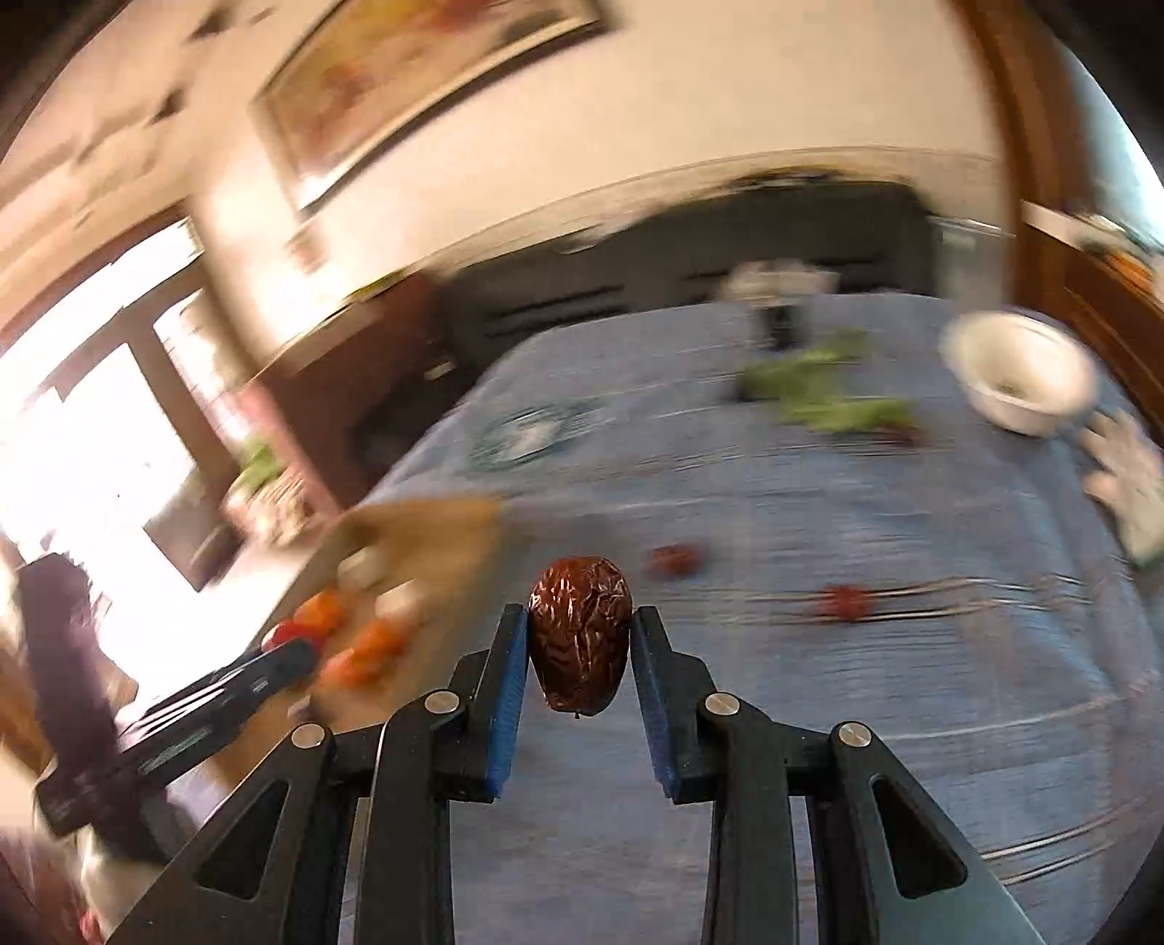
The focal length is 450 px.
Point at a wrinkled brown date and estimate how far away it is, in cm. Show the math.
Pixel: (580, 602)
Opposite edges: (578, 714), (581, 557)
Apparent span = √((581 - 578)² + (714 - 557)²) = 157 px
Actual span ≈ 4.2 cm
Depth = focal length × actual span / apparent span = 450 × 4.2 / 157 = 12.0 cm
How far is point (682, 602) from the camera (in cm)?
26.4
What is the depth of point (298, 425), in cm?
132.5
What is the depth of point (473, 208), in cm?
151.6
